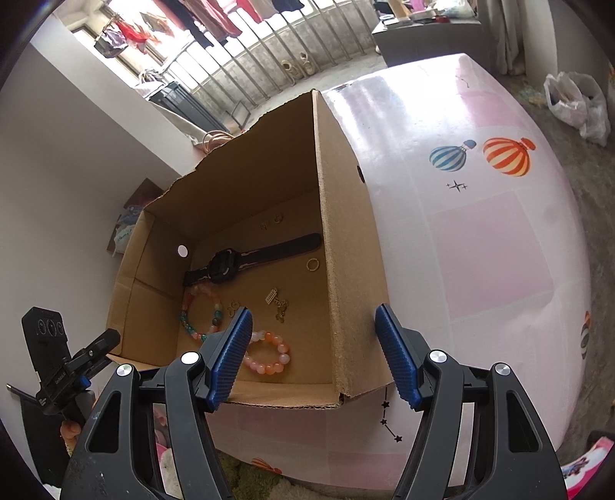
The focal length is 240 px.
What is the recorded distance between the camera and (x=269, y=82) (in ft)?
5.820

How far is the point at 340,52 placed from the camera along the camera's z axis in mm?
1535

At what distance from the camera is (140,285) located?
0.847ft

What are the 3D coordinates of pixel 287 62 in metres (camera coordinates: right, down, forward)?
(-0.238, -1.710, 1.604)

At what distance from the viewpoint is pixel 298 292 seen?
0.224m

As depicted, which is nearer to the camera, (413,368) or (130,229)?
(413,368)

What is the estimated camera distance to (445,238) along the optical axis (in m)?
0.176

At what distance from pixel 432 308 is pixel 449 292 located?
0.060 feet

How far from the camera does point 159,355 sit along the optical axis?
249mm

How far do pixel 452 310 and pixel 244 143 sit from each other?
24.1 centimetres

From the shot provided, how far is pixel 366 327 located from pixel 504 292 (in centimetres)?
12.2

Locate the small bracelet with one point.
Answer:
[268,356]

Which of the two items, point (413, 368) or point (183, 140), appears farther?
point (183, 140)

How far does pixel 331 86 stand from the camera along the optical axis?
1.429 m

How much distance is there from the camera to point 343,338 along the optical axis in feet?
0.252

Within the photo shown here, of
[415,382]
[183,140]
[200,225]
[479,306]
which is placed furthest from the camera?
[183,140]

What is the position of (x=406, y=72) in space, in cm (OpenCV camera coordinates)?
(17.1, -33.3, 31.7)

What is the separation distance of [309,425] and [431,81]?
1.573 ft
